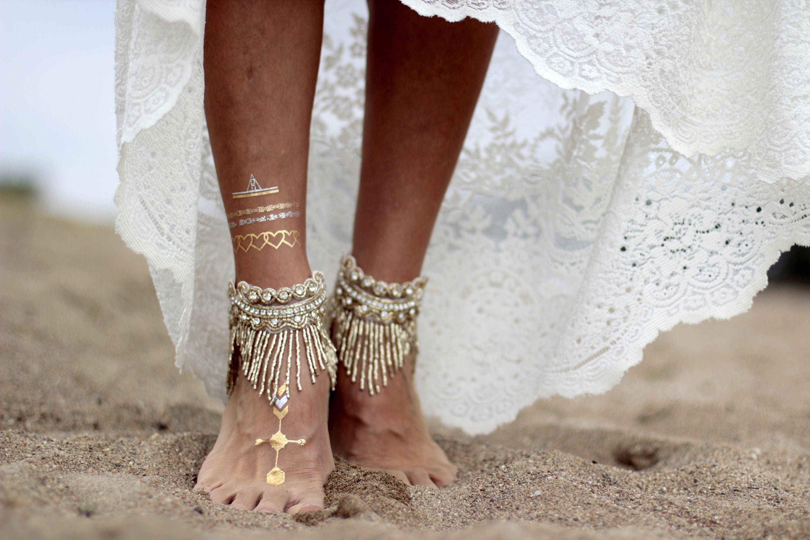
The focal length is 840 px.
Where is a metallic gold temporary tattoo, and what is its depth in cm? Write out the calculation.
Location: (279, 435)
Endpoints: (275, 485), (283, 384)
Size in the image = sqrt((283 - 275)^2 + (485 - 384)^2) = 101 px
Real size: about 7.3 cm
Depth = focal length * real size / size in the image = 840 * 7.3 / 101 = 60.7 cm
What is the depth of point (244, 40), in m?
0.587
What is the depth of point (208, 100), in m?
0.605
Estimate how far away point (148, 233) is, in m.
0.603
